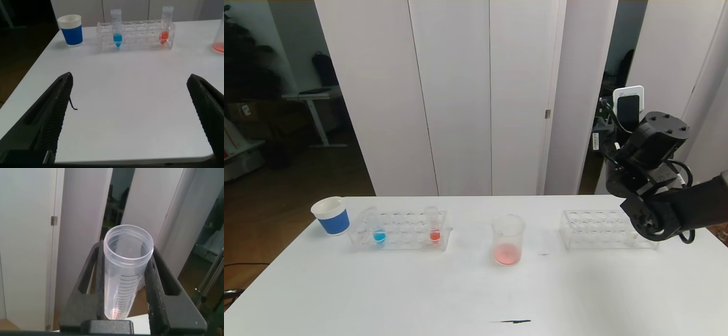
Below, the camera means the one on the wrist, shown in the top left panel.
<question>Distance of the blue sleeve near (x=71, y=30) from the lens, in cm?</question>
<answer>49.6 centimetres</answer>
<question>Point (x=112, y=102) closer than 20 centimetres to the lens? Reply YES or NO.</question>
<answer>NO</answer>
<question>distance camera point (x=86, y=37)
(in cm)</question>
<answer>59.1 centimetres</answer>
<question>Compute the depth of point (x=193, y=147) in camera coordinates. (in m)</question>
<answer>0.244 metres</answer>
